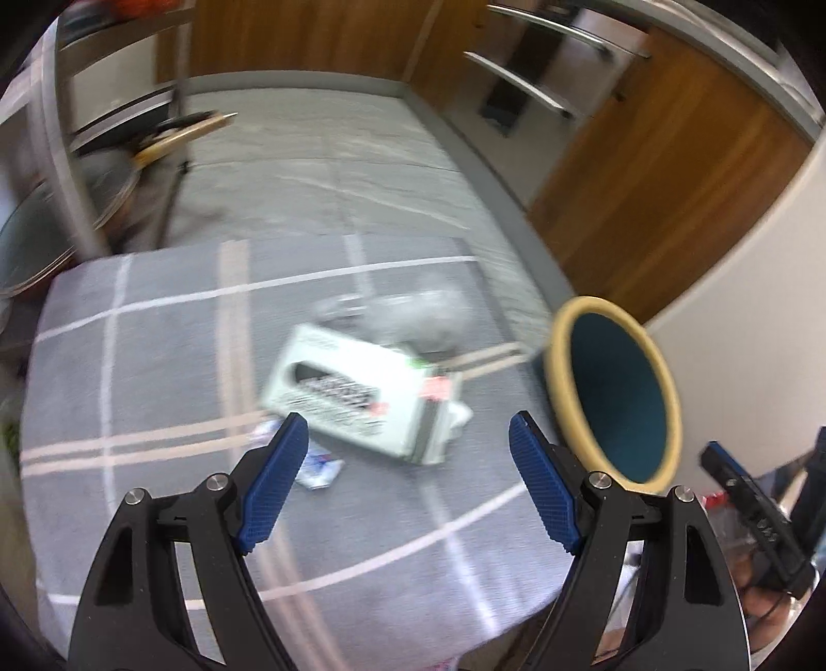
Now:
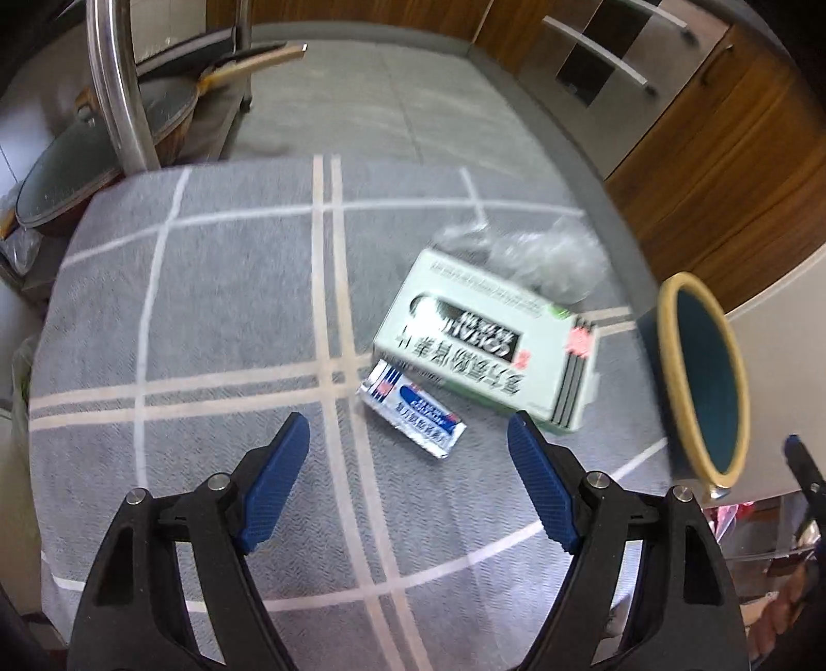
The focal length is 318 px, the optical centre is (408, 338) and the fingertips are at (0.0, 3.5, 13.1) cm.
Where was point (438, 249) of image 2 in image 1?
[314, 320]
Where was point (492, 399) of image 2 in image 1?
[356, 441]
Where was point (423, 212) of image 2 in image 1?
[311, 285]
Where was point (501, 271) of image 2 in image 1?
[368, 334]
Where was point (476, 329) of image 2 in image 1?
[340, 386]
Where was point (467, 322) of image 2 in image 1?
[332, 381]
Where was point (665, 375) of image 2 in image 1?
[552, 402]
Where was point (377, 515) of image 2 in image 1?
[280, 532]
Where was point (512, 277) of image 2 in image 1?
[379, 337]
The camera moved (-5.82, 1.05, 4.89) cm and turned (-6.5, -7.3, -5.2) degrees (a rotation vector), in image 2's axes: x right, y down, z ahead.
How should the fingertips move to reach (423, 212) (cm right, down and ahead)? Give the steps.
In image 1: (311, 285)
Lens distortion: too large to triangulate
Estimated depth ≈ 23.0 cm
Right of the camera ≈ 1.1 cm
Down from the camera ≈ -9.6 cm
From the fingertips = (right, down, depth) - fingertips = (1.1, -9.6, 23.0) - (0.0, 3.5, 13.1) = (1.1, -13.1, 9.9) cm
Between the fingers? no
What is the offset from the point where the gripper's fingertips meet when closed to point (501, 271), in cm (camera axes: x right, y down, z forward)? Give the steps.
In image 1: (368, 334)
Lens distortion: small
Corrected for the turn = (368, 334) rotated by (6.5, 7.3, 5.2) degrees = (411, 296)
Disparity in x = 411 - 501 = -90 px
Pixels from centre = 411 - 408 = 3 px
Depth = (focal length · move right - pixels from centre · move ahead) / disparity = (318 · (-5.82) - 3 · 4.89) / (-90) = (-1850.76 - 14.67) / (-90) = -1865.43 / (-90) = 20.7 cm
Right of the camera ≈ 6.3 cm
Down from the camera ≈ -4.6 cm
From the fingertips = (right, down, depth) - fingertips = (6.3, -4.6, 20.7) - (0.0, 3.5, 13.1) = (6.3, -8.1, 7.6) cm
Between the fingers? no
